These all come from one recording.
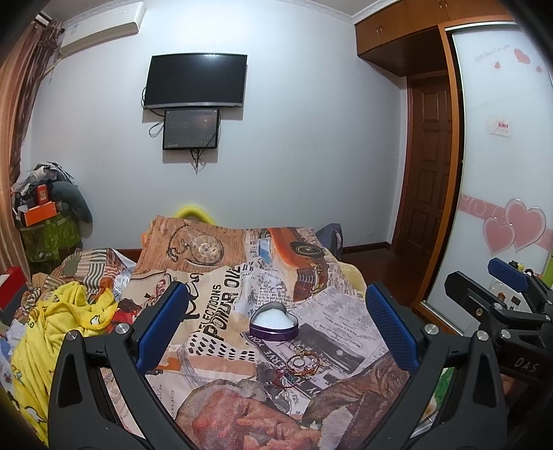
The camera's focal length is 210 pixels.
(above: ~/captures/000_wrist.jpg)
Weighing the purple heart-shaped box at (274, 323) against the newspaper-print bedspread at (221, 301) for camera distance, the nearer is the purple heart-shaped box.
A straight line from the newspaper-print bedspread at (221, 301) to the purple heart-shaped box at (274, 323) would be 0.15 meters long.
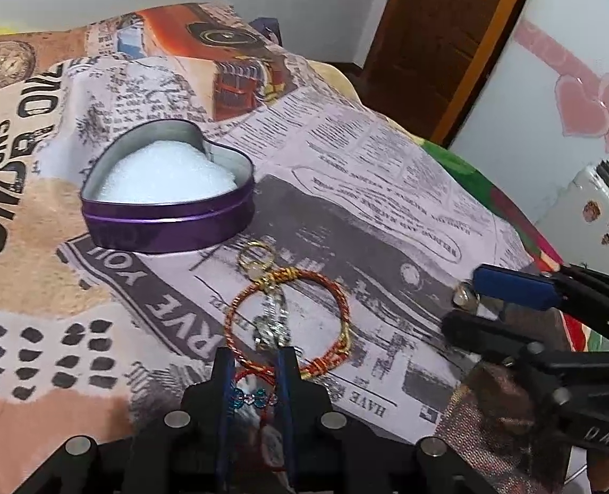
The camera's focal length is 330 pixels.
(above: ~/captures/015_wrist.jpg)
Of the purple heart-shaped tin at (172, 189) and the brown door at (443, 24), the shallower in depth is the purple heart-shaped tin.
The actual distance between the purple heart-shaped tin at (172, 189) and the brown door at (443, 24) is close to 1.96 meters.
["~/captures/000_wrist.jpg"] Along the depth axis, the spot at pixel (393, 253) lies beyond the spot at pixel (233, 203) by 0.54 meters.
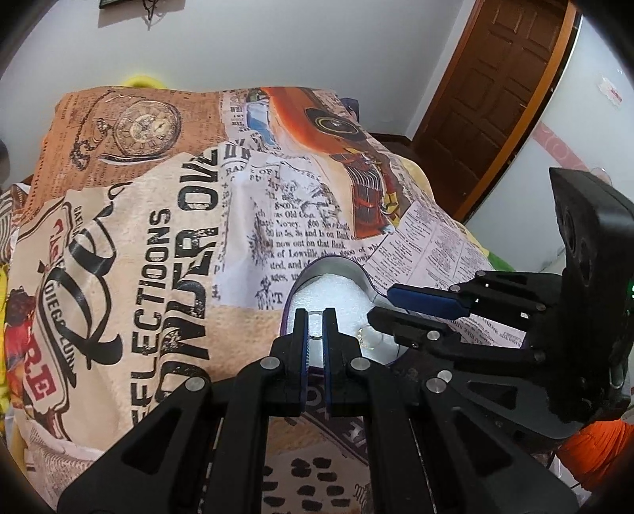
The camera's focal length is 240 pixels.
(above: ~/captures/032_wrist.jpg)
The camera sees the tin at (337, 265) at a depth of 0.20 meters.
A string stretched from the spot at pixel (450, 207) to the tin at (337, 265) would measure 1.74 meters.
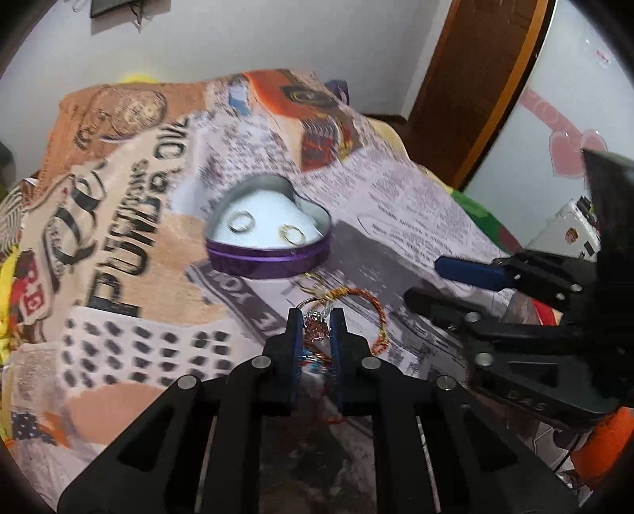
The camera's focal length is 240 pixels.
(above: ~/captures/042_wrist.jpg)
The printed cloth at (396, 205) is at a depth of 0.26 meters.
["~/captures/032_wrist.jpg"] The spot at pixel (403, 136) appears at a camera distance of 1.97 meters.
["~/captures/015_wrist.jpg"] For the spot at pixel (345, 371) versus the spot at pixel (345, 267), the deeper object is the spot at pixel (345, 267).
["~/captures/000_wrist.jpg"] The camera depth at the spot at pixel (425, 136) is 1.61 meters.
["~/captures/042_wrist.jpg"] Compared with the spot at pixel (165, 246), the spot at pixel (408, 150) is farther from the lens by 1.50 meters.
